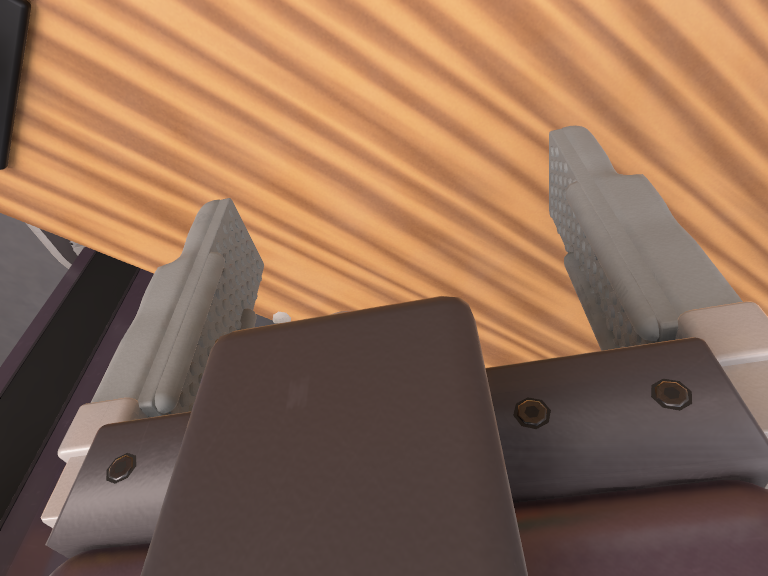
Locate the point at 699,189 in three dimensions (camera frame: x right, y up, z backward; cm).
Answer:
(22.9, 7.2, -36.5)

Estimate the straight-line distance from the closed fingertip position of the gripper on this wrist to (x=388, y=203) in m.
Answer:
0.216

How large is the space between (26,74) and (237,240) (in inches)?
10.14

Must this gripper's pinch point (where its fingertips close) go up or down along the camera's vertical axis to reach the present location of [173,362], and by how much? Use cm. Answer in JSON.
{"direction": "down", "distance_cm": 4.2}

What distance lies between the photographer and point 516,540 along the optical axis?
0.038m

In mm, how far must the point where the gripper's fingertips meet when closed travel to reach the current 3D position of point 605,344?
75

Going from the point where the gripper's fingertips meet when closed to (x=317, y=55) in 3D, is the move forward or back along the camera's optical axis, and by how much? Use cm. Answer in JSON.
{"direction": "forward", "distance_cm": 14.3}

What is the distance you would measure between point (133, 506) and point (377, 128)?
29.5cm

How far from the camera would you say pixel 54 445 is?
624mm

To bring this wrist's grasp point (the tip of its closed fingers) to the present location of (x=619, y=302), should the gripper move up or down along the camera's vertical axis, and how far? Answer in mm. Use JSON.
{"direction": "down", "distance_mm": 29}

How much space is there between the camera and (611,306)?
0.361 ft

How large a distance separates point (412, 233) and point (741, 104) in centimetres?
23.0

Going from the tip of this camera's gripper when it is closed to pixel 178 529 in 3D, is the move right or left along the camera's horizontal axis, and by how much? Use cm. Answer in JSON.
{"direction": "left", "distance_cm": 2.0}

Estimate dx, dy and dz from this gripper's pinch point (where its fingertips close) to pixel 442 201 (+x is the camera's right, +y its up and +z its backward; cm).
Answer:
(4.0, 3.7, -21.3)

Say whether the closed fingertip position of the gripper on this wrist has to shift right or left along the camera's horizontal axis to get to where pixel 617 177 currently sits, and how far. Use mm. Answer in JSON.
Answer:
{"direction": "right", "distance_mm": 51}

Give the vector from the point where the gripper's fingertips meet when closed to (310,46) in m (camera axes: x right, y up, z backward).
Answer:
(-0.046, 0.116, -0.140)

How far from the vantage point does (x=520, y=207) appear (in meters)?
0.373

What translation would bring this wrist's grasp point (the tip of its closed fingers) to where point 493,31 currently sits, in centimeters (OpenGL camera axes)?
(6.1, 12.3, -13.6)

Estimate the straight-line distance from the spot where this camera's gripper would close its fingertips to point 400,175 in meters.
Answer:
0.205

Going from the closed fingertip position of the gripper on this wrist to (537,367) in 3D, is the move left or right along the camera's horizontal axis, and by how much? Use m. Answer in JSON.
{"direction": "right", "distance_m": 0.019}
